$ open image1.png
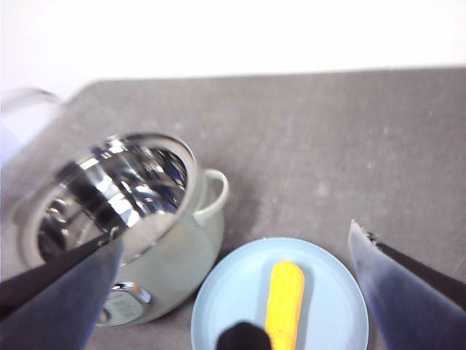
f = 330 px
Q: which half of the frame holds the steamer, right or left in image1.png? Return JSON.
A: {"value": "left"}
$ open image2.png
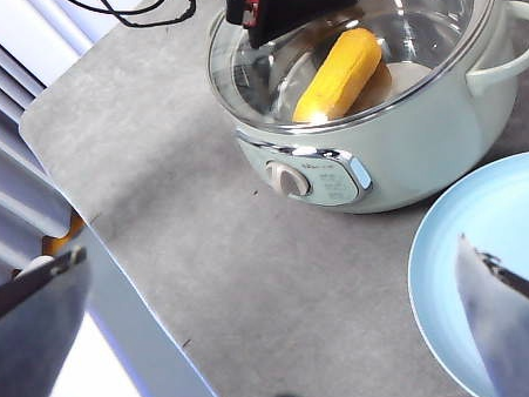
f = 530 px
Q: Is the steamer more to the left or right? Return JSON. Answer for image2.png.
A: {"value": "right"}
